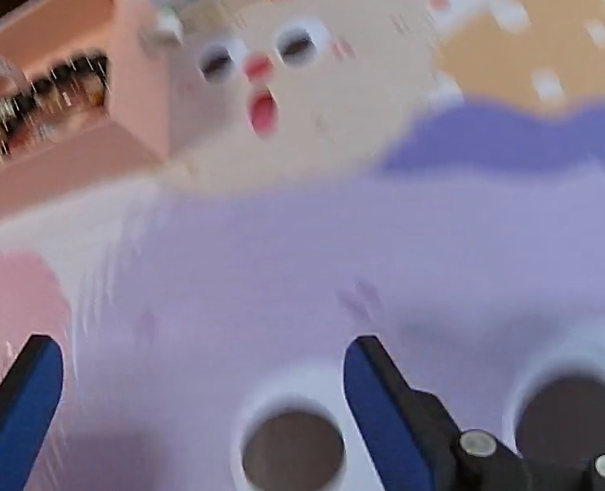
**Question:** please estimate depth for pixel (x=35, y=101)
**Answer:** roughly 10.5 inches

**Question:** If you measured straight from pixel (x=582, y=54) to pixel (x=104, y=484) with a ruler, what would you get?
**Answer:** roughly 11.3 inches

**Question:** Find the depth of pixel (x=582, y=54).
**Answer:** roughly 7.4 inches

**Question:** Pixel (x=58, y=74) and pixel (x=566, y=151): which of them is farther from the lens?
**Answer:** pixel (x=58, y=74)

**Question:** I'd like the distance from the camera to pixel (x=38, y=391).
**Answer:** roughly 3.7 inches

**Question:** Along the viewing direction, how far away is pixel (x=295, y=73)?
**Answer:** roughly 9.2 inches

